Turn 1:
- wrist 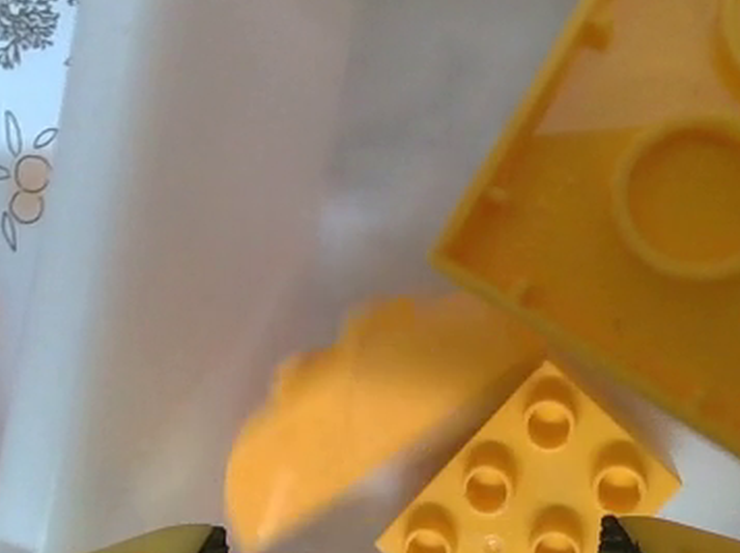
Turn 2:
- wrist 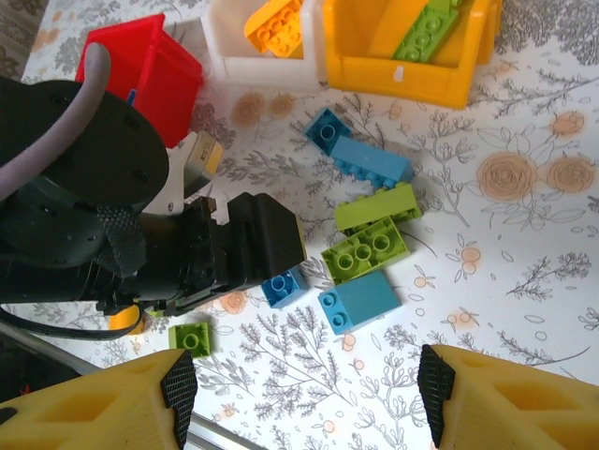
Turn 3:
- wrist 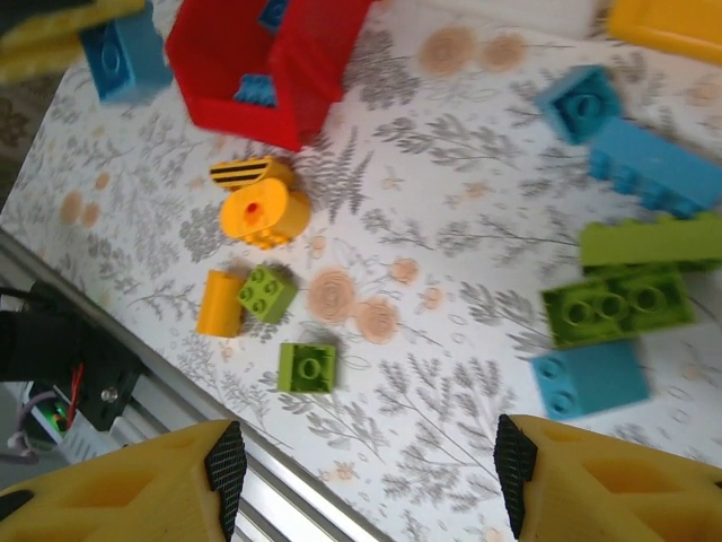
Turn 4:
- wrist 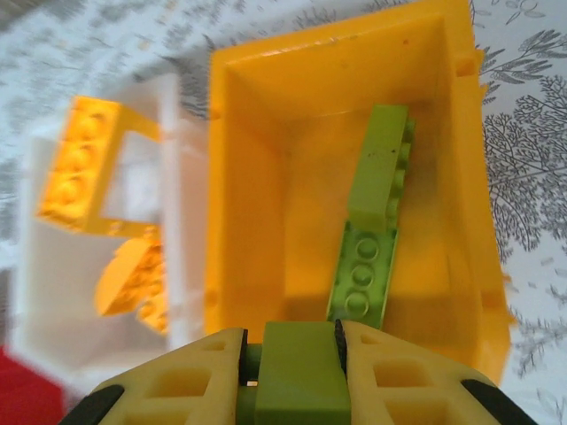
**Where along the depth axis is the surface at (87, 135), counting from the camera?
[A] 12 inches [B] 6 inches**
B

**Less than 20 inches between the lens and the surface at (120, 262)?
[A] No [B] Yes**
B

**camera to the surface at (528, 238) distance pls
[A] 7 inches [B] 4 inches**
A

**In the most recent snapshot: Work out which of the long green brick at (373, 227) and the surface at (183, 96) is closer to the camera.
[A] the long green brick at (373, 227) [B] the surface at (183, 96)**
A

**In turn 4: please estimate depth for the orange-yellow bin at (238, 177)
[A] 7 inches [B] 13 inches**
A

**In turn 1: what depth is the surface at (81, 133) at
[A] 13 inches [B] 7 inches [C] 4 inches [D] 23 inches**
C

